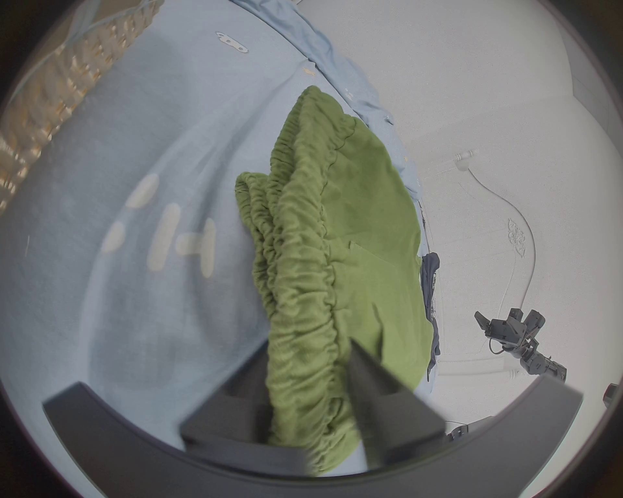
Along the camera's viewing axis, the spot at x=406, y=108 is 106.9 centimetres out.
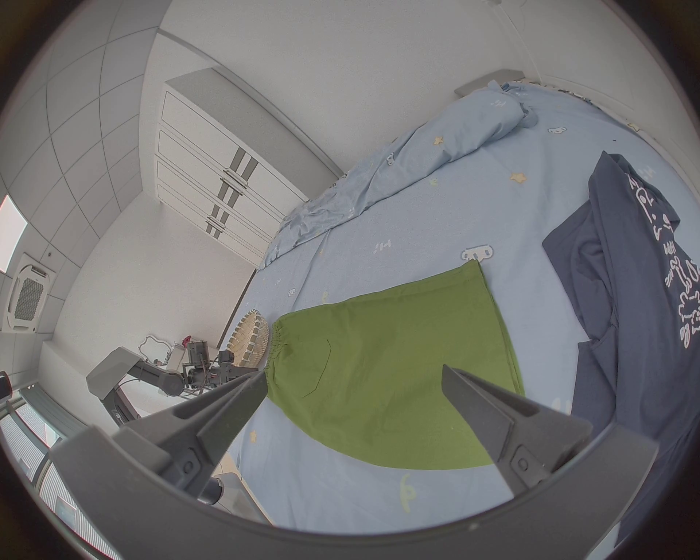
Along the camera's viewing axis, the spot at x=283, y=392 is 34.4 centimetres out.
